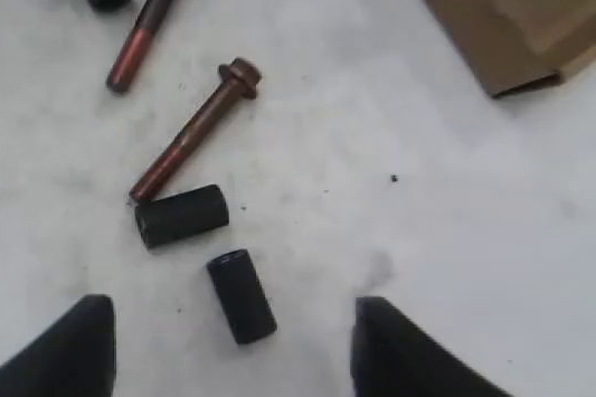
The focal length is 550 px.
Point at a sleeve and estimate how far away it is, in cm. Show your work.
Pixel: (239, 284)
Edge pixels: (225, 254), (258, 339)
Apparent size = sqrt((258 - 225)^2 + (339 - 254)^2) = 91 px
Real size ≈ 3.6 cm
Distance = focal length * real size / apparent size = 550 * 3.6 / 91 = 21.8 cm
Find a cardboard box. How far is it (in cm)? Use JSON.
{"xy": [507, 6], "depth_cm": 28.4}
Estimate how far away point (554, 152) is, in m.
0.289
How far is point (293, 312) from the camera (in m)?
0.239
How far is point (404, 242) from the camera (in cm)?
25.8
